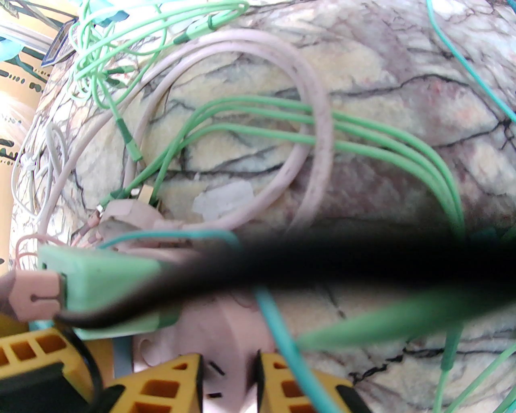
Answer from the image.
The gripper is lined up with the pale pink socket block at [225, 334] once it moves 0.2in to the left and 0.1in up.
